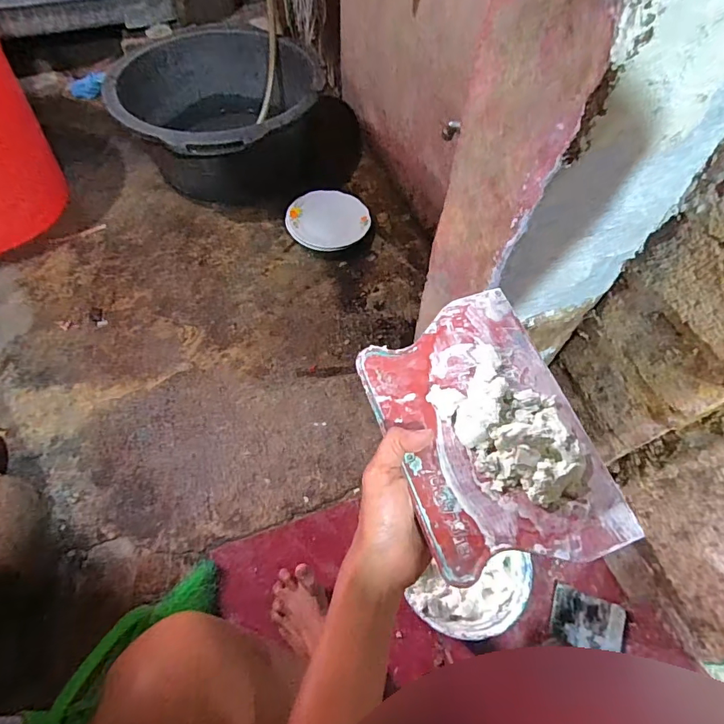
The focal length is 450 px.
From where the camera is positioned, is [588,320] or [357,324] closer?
[588,320]

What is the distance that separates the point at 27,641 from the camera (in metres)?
0.65

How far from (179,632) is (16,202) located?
1.33m

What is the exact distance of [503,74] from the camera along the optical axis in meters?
0.37

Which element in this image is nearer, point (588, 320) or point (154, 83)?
point (588, 320)

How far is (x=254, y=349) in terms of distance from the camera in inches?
38.72

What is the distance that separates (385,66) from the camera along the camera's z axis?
1.14 m

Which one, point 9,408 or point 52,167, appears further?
point 52,167

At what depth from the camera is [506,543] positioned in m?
0.31

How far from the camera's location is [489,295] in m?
0.39

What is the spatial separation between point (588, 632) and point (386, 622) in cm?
56.6

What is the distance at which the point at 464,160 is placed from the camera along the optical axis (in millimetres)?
467

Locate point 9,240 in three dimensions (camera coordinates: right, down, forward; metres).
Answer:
(-0.942, -0.325, 1.209)

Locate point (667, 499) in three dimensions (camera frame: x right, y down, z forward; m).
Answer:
(0.441, 0.198, 0.651)

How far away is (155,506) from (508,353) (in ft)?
2.18

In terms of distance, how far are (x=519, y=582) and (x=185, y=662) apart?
1.775ft

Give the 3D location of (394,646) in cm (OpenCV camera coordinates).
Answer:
(4.8, 42.6, 67.5)

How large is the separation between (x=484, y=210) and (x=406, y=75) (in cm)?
78.2

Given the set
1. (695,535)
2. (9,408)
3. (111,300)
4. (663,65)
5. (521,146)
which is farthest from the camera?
(111,300)

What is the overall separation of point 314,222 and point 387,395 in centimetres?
94.1

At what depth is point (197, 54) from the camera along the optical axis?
1.25 m

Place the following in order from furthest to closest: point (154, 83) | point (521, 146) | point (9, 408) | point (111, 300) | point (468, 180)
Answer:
point (154, 83) > point (111, 300) > point (9, 408) > point (468, 180) > point (521, 146)

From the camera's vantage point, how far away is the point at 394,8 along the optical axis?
99.3 centimetres
